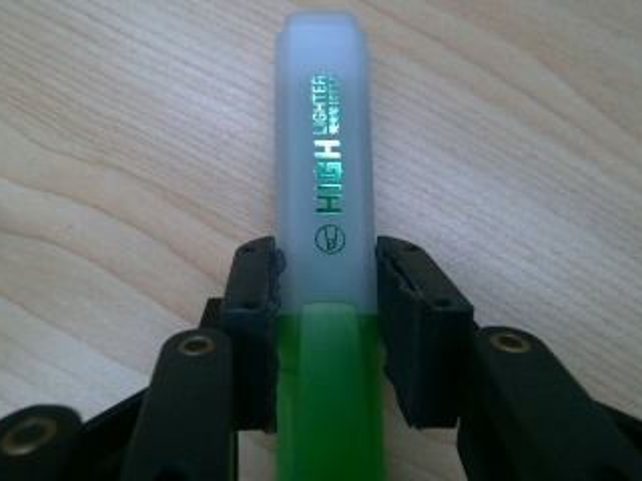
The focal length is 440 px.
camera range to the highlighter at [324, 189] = 9 cm
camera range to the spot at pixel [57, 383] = 11 cm
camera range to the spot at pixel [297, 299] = 9 cm
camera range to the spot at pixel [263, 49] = 13 cm
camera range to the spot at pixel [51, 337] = 11 cm
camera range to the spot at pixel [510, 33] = 14 cm
